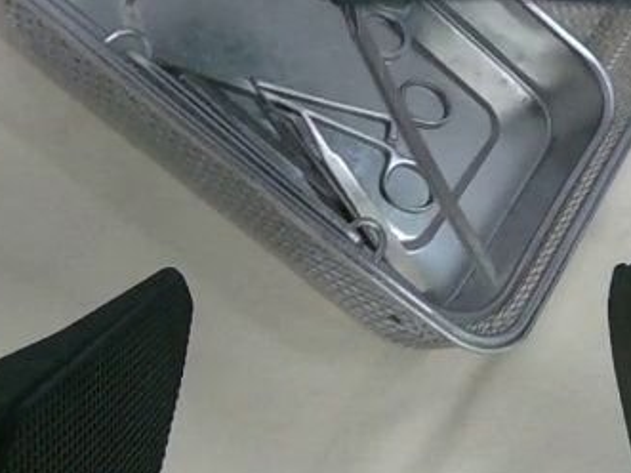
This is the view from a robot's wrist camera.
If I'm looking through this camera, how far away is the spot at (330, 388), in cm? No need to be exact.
36 cm
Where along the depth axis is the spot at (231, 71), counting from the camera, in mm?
373 mm
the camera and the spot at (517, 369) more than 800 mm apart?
No
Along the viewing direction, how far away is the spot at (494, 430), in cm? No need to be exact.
38 cm
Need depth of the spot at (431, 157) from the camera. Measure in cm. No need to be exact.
39 cm
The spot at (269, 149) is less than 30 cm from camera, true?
No
